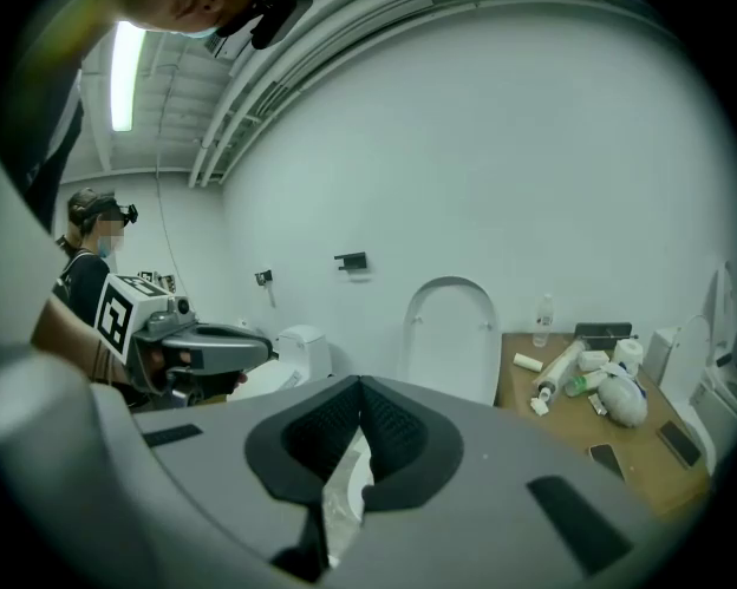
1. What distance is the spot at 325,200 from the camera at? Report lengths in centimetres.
108.7 centimetres.
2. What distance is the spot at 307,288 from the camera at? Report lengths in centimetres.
137.8 centimetres.
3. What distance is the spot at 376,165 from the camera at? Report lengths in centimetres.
86.2 centimetres.
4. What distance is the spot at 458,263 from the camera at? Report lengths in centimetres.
79.2 centimetres.
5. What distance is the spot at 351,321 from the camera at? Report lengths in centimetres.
122.3 centimetres.
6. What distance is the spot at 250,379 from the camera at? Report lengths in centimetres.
95.4 centimetres.
